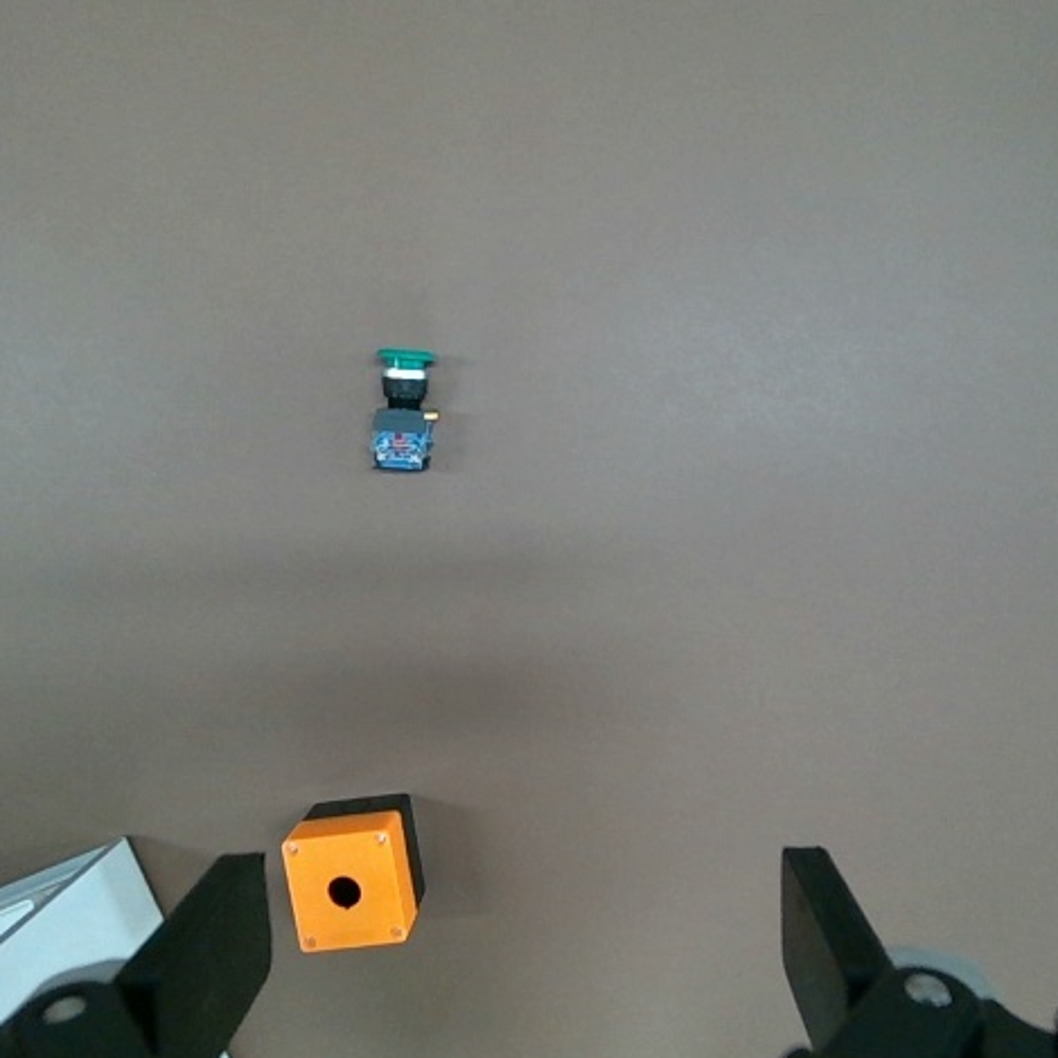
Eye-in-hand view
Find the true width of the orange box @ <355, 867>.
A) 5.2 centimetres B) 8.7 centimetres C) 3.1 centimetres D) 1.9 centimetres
B)
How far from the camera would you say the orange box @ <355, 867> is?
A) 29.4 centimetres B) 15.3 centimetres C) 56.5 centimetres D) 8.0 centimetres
C)
